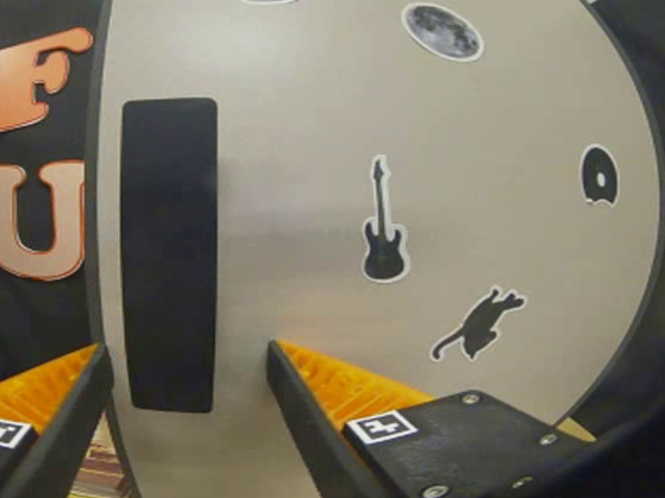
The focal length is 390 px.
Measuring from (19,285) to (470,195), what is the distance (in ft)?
2.976

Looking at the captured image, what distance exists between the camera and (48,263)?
65.5 cm

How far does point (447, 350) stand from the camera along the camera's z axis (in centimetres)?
19.1

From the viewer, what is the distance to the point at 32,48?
584 mm

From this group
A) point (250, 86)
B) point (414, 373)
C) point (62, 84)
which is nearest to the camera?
point (250, 86)

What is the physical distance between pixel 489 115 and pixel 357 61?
8.0 centimetres

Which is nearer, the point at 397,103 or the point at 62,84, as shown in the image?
the point at 397,103

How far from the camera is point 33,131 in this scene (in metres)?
0.630

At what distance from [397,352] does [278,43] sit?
17.7cm

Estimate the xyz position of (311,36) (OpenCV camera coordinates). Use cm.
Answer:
(-0.2, -11.4, 15.7)

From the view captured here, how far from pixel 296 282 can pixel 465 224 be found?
0.296ft

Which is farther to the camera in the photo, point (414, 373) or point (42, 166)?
point (42, 166)

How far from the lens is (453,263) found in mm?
184

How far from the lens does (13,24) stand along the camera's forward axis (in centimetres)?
55.3

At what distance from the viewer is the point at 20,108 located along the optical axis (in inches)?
23.85

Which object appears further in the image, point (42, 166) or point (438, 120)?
point (42, 166)

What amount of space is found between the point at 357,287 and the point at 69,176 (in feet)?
2.571

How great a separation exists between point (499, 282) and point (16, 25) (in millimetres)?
1168

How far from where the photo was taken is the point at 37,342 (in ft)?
2.140

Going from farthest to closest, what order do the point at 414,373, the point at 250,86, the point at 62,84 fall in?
the point at 62,84, the point at 414,373, the point at 250,86

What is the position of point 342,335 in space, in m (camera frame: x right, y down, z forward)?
(0.007, 0.045, 0.174)

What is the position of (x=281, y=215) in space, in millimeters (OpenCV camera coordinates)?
(-22, -16, 161)

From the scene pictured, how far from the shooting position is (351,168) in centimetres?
16.6
